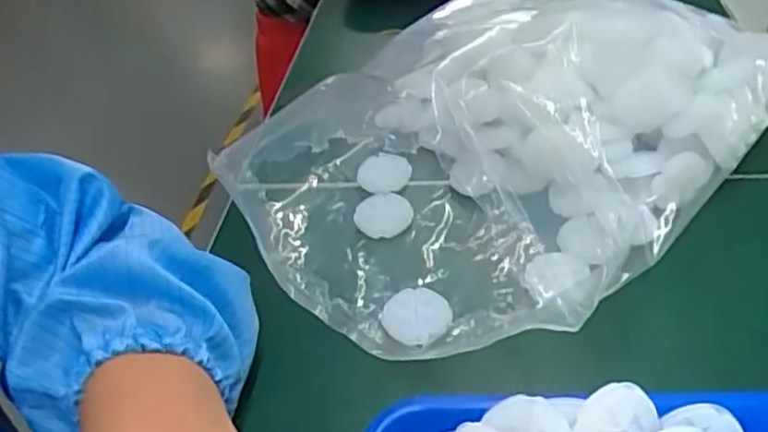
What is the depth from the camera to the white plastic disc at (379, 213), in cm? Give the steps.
Opposite edges: (352, 216), (414, 215)
Actual size parallel to the image plane ~ 4.0 cm
Size in pixels = sqrt((414 - 352)**2 + (216 - 215)**2) = 62 px
Focal length ~ 670 px
Distance from the camera = focal length * actual size / size in pixels = 670 * 4.0 / 62 = 43.2 cm
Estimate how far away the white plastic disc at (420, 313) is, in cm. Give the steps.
Opposite edges: (379, 316), (453, 316)
Actual size parallel to the image plane ~ 4.0 cm
Size in pixels = 453 - 379 = 74 px
Distance from the camera = focal length * actual size / size in pixels = 670 * 4.0 / 74 = 36.2 cm
